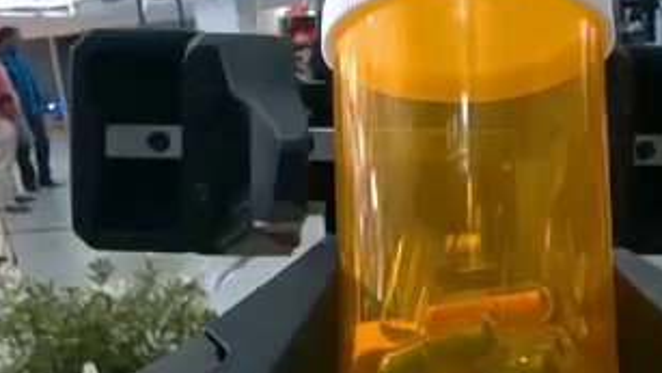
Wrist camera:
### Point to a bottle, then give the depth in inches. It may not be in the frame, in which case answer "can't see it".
<473, 210>, 3.4 in

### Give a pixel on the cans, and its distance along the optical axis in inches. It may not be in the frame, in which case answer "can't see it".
can't see it

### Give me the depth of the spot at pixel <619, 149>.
The z-distance from the camera to the spot at pixel <619, 149> is 7.2 in.

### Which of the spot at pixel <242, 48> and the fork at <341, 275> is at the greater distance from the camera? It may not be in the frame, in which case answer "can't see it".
can't see it

